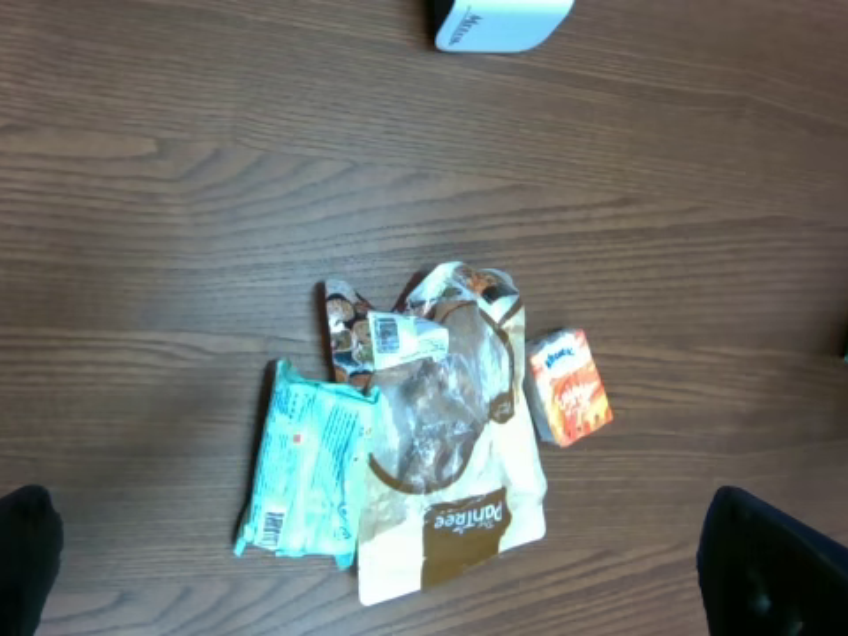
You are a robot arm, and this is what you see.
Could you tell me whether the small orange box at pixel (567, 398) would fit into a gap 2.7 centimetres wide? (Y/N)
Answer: N
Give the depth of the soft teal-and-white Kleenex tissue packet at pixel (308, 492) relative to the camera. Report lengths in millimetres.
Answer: 363 millimetres
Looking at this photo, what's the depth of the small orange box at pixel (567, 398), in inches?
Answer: 16.3 inches
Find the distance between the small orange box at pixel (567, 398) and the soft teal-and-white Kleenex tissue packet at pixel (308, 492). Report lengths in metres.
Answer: 0.197 metres
